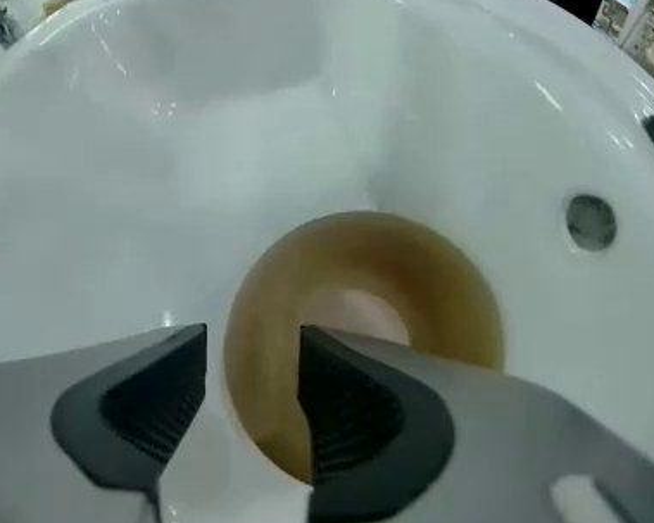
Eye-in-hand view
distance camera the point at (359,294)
About 0.158m
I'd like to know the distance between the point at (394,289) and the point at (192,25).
About 0.261m
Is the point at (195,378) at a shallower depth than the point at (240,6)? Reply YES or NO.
YES
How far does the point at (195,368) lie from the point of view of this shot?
About 0.083m
